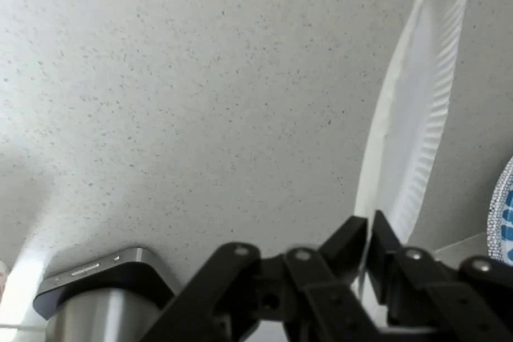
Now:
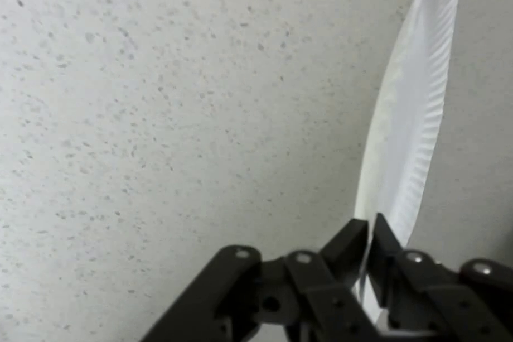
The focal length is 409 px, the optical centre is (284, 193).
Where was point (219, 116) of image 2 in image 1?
[184, 33]
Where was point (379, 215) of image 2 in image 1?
on the gripper
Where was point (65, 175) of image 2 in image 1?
[89, 66]
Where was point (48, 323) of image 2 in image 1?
[86, 175]
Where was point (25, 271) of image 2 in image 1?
[70, 131]
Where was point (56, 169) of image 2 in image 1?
[83, 62]
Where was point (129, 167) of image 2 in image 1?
[127, 65]
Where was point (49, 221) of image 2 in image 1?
[82, 97]
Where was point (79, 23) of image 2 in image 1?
out of view
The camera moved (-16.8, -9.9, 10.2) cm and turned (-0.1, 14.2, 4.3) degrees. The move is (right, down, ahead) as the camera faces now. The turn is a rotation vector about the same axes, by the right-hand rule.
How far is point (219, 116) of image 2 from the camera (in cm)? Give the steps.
Same point in image 1: (184, 33)
Lens distortion: small
With the camera's turn undone = (184, 33) rotated by (0.1, -14.2, -4.3) degrees = (53, 28)
Shift in x = 53 - 219 = -166 px
Pixels from centre = 53 - 284 = -231 px
Depth = (focal length · move right - pixels from centre · move ahead) / shift = (409 · (-16.8) - (-231) · 10.2) / (-166) = (-6871.2 - (-2356.2)) / (-166) = -4515 / (-166) = 27.2 cm
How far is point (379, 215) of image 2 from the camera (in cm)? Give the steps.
Same point in image 1: it moves with the camera, so can't triangulate
Depth by eye ≈ 15.9 cm
